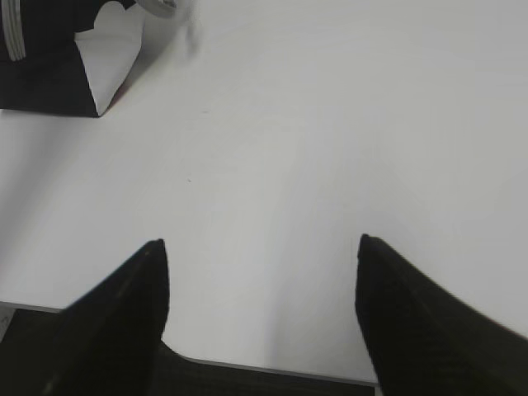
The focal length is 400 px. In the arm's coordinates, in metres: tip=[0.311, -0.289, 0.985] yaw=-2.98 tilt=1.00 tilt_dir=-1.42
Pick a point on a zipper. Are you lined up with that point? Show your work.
Zipper: at (11, 14)
Spot straight below the gripper: (251, 374)
Offset right in the image ≈ -0.209 m
Offset up in the image ≈ 0.271 m
Image right, in the arm's axes = (cos(yaw), sin(yaw)) = (cos(-2.98), sin(-2.98)) = (-0.987, -0.161)
Image up, in the arm's axes = (-sin(yaw), cos(yaw)) = (0.161, -0.987)
Move = offset right * image right + offset up * image up = -0.209 * (-0.987, -0.161) + 0.271 * (0.161, -0.987) = (0.250, -0.234) m
New position = tip + move = (0.311, -0.289) + (0.250, -0.234) = (0.561, -0.523) m
Distance to move = sqrt(0.250^2 + (-0.234)^2) = 0.342 m
Lined up (within 0.02 m)? 0.342 >= 0.02, so no
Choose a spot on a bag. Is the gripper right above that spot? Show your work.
Bag: at (68, 51)
Spot straight below the gripper: (251, 374)
Offset right in the image ≈ -0.190 m
Offset up in the image ≈ 0.301 m
Image right, in the arm's axes = (cos(yaw), sin(yaw)) = (cos(-2.98), sin(-2.98)) = (-0.987, -0.161)
Image up, in the arm's axes = (-sin(yaw), cos(yaw)) = (0.161, -0.987)
Move = offset right * image right + offset up * image up = -0.190 * (-0.987, -0.161) + 0.301 * (0.161, -0.987) = (0.236, -0.266) m
New position = tip + move = (0.311, -0.289) + (0.236, -0.266) = (0.547, -0.555) m
Distance to move = sqrt(0.236^2 + (-0.266)^2) = 0.356 m
Lined up (within 0.02 m)? 0.356 >= 0.02, so no
